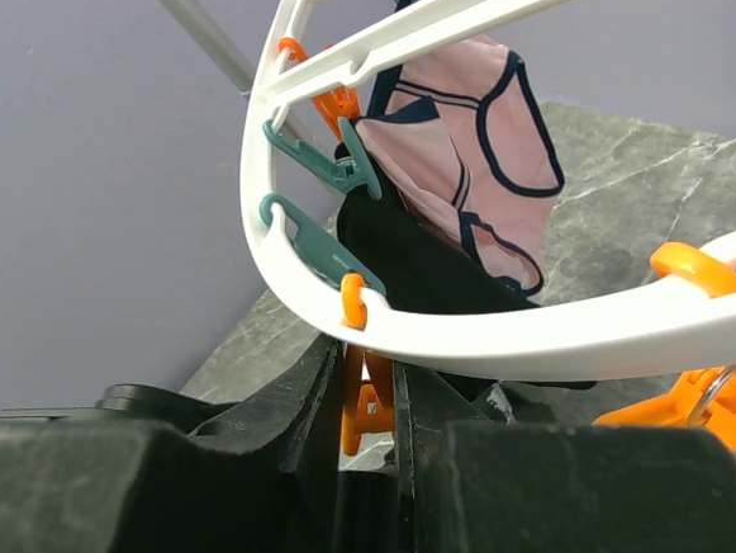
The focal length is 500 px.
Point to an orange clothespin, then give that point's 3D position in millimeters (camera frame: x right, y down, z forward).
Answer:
(366,397), at (0, 34, 139)

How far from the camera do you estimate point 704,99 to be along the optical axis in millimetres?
503

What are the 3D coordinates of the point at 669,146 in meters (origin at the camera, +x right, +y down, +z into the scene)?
(0.338, -0.146, 0.540)

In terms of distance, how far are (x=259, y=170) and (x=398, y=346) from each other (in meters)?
0.12

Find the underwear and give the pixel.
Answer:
(421, 260)

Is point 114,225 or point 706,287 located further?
point 114,225

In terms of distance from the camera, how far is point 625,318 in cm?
8.2

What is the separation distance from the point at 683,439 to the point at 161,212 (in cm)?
73.0

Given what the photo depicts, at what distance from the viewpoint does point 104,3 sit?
0.56m

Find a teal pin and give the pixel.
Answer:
[340,169]

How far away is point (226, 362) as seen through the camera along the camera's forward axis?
29.92 inches

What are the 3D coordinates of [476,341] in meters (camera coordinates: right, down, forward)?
(0.022, 0.013, 0.098)

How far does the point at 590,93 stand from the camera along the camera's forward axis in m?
0.62

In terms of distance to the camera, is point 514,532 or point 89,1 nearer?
point 514,532

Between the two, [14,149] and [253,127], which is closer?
[253,127]

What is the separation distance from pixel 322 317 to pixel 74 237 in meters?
0.63

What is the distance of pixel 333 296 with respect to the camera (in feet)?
0.43

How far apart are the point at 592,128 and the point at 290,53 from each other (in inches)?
19.36

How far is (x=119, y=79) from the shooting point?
60.0cm

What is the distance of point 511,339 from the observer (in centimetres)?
9.4
